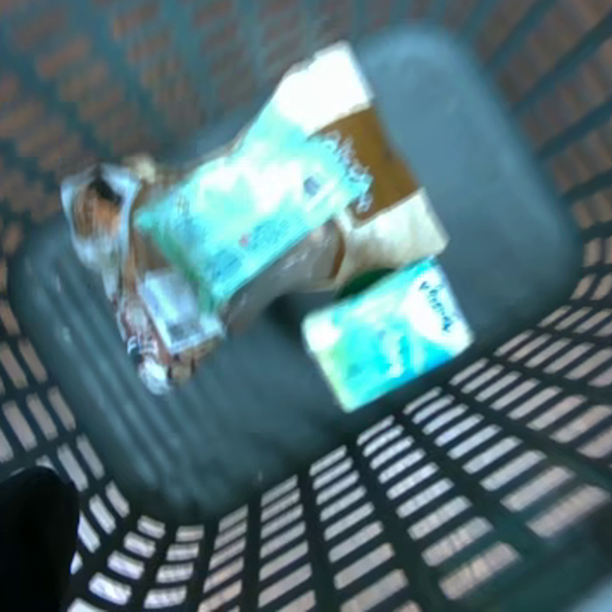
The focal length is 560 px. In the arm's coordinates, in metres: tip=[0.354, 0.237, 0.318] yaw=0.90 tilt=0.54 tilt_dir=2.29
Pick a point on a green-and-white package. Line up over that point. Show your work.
Green-and-white package: pixel (381, 337)
Spot straight below the gripper: (290, 382)
Offset right in the image: about 0.043 m
Offset up in the image: about 0.031 m
Image right, in the arm's axes = (cos(yaw), sin(yaw)) = (cos(0.90), sin(0.90)) = (0.622, 0.783)
Image up, in the arm's axes = (-sin(yaw), cos(yaw)) = (-0.783, 0.622)
Move = offset right * image right + offset up * image up = 0.043 * (0.622, 0.783) + 0.031 * (-0.783, 0.622) = (0.002, 0.053) m
New position = tip + move = (0.354, 0.237) + (0.002, 0.053) = (0.356, 0.290) m
Length of the move = sqrt(0.002^2 + 0.053^2) = 0.053 m
Already lined up (within 0.02 m)? 0.053 >= 0.02, so no
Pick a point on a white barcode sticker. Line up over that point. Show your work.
White barcode sticker: pixel (187, 326)
Spot straight below the gripper: (290, 382)
Offset right in the image: about -0.065 m
Offset up in the image: about 0.037 m
Image right, in the arm's axes = (cos(yaw), sin(yaw)) = (cos(0.90), sin(0.90)) = (0.622, 0.783)
Image up, in the arm's axes = (-sin(yaw), cos(yaw)) = (-0.783, 0.622)
Move = offset right * image right + offset up * image up = -0.065 * (0.622, 0.783) + 0.037 * (-0.783, 0.622) = (-0.069, -0.028) m
New position = tip + move = (0.354, 0.237) + (-0.069, -0.028) = (0.285, 0.209) m
Length of the move = sqrt((-0.069)^2 + (-0.028)^2) = 0.074 m
Already lined up (within 0.02 m)? 0.074 >= 0.02, so no
